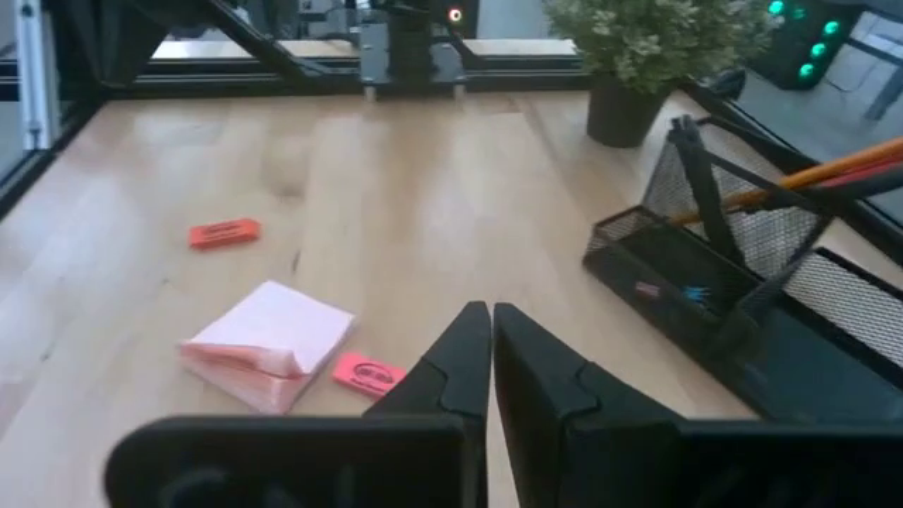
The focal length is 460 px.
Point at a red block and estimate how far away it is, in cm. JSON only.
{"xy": [223, 232], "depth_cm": 35.0}
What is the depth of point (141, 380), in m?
0.262
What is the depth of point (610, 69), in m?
0.397
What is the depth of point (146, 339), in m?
0.283
